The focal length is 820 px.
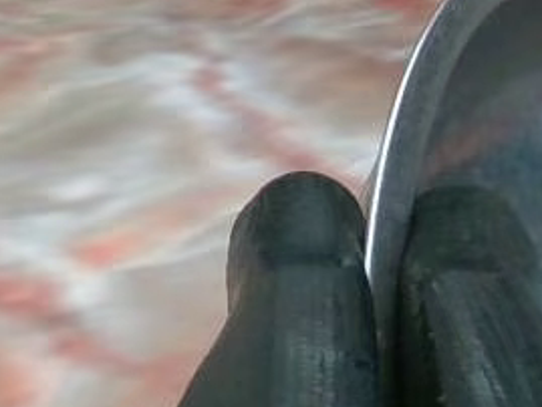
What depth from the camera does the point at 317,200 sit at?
93mm

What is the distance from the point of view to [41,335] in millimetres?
303

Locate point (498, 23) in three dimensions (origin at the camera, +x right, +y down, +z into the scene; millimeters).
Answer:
(38, -30, 134)

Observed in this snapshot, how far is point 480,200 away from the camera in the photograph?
3.73 inches

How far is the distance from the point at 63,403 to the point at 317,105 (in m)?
0.249

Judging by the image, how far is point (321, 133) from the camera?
1.434ft

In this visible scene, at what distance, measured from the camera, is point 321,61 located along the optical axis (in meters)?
0.528

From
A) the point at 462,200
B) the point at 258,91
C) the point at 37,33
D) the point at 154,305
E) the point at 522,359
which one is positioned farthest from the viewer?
the point at 37,33

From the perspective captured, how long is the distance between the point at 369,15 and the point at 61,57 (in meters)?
0.225

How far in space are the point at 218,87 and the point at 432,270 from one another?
0.423 m

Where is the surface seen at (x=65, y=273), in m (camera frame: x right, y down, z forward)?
(-0.082, 0.028, 0.336)

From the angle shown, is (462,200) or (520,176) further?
(520,176)

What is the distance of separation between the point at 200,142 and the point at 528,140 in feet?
0.926

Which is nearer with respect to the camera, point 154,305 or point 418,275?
point 418,275

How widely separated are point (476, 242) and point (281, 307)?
0.98 inches

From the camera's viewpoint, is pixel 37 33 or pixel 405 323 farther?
pixel 37 33

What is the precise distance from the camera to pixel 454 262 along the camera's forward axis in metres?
0.081

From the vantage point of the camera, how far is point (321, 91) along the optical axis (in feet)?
1.595

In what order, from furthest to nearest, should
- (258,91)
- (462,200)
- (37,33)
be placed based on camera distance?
1. (37,33)
2. (258,91)
3. (462,200)

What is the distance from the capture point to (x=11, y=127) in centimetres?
45.8

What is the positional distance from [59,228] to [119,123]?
10.8 cm

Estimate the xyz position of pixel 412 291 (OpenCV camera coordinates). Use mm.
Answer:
(14, 9, 81)

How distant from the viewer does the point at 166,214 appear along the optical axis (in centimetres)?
37.2
